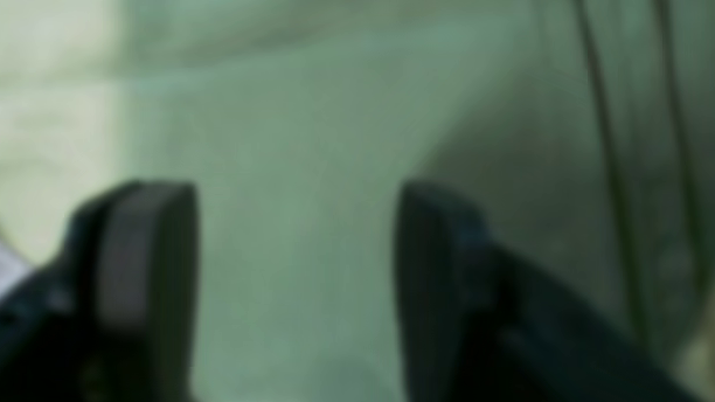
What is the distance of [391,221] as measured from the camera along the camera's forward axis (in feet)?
0.554

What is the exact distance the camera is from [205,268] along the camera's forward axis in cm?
17.2

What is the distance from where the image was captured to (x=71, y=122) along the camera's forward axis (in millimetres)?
195

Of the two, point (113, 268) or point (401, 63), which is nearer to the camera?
point (113, 268)

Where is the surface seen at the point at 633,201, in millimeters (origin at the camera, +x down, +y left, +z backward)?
(1, -66, -162)

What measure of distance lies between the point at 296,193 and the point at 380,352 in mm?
49

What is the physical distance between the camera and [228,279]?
0.169 meters

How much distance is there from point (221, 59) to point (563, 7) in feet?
0.314

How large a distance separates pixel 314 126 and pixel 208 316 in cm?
6.0

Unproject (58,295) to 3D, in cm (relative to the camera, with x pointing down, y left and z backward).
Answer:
(1.2, 4.0, -8.0)

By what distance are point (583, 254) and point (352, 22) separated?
90 millimetres

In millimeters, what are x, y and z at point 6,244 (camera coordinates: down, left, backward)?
(13, 107, -184)

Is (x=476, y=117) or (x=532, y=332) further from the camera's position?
(x=476, y=117)

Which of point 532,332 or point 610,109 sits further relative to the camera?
point 610,109

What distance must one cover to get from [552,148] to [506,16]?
4.0 cm

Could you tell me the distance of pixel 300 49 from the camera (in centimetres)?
19.0

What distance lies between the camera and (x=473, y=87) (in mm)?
178

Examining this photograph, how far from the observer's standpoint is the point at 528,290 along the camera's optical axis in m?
0.086

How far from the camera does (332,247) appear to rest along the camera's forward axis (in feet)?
0.553

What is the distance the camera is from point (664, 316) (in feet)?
0.499

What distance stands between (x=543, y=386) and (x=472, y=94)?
11.7cm
